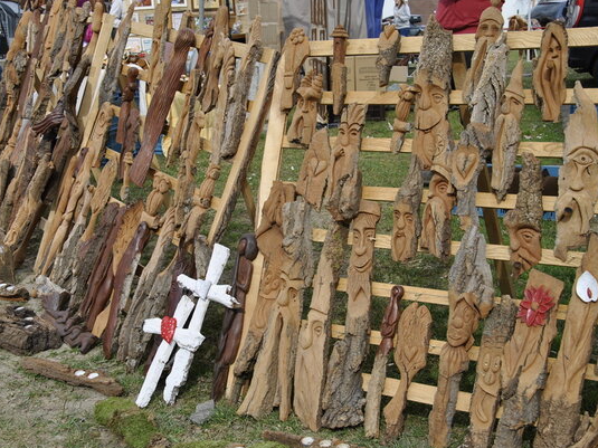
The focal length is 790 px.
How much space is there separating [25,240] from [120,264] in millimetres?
1501

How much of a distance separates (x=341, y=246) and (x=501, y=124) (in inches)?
32.9

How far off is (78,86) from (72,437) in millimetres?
2866

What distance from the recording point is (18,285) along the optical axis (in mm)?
5227

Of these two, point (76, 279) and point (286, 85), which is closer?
point (286, 85)

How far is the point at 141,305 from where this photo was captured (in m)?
3.98

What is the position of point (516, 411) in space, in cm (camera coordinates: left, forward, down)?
(-80, 289, 69)

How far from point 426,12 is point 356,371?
22.0 metres

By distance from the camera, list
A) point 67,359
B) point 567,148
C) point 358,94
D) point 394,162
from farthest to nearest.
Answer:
point 394,162
point 67,359
point 358,94
point 567,148

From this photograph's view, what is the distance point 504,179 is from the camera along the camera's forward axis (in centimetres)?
305

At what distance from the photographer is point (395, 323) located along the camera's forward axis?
3220 millimetres

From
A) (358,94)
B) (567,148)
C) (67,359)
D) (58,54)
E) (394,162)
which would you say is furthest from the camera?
(394,162)

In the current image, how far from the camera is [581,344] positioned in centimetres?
285

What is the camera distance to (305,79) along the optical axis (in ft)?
11.6

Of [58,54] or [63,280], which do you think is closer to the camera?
[63,280]

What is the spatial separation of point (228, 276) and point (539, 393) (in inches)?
107

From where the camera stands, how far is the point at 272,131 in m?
3.74

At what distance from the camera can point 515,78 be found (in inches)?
122

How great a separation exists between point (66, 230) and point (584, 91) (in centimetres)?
336

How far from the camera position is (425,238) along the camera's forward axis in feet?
10.6

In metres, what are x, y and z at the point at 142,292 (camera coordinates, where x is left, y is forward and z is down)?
(0.80, 4.00, 0.35)

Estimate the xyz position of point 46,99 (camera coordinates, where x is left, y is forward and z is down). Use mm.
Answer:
(1862, 5763, -915)

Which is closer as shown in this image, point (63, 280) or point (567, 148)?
point (567, 148)
